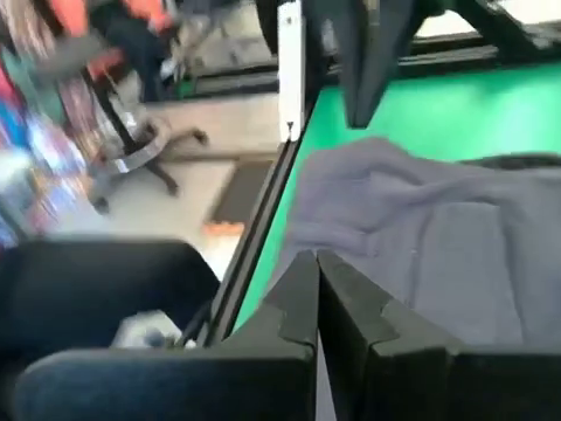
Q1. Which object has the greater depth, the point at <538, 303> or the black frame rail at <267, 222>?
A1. The black frame rail at <267, 222>

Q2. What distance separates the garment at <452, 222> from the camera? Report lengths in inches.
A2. 8.4 inches

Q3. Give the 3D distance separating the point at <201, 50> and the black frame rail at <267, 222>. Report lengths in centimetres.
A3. 34.8 centimetres

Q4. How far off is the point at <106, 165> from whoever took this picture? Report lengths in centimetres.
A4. 198.4 centimetres

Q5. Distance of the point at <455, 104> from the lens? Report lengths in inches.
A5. 15.3 inches

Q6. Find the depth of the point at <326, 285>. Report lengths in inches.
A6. 3.3 inches

